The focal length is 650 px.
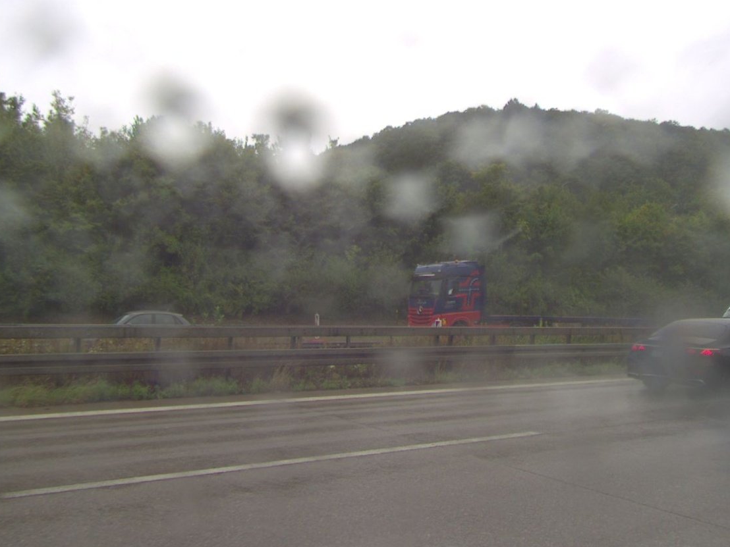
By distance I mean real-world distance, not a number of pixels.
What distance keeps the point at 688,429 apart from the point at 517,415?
2151mm

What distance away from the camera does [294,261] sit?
42.8 meters

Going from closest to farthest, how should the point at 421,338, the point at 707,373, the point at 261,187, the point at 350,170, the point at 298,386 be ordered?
the point at 707,373 < the point at 298,386 < the point at 421,338 < the point at 261,187 < the point at 350,170

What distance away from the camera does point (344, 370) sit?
41.2ft

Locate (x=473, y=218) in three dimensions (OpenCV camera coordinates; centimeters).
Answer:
(891, -438, 5537)

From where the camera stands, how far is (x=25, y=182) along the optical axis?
3524 cm

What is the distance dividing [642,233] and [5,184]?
5344cm

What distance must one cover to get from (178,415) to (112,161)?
96.5 feet

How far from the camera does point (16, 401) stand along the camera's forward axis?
8.87 metres

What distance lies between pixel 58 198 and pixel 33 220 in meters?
3.86

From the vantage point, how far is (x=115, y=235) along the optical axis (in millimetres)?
34503

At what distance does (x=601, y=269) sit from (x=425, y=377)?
4883cm

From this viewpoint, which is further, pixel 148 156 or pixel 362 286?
pixel 362 286

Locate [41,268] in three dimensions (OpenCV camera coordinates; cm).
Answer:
(-1623, -25, 3142)

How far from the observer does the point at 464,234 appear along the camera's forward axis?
172 ft

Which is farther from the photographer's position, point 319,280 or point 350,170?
point 350,170

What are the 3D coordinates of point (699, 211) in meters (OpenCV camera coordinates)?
(37.63, -6.64, 77.11)

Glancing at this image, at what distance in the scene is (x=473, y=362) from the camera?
15.5 m

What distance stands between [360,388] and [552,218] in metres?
47.6

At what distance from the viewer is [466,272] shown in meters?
30.9

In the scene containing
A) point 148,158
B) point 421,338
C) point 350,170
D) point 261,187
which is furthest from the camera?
point 350,170

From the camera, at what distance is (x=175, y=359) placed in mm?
10737

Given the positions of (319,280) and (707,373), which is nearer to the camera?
(707,373)
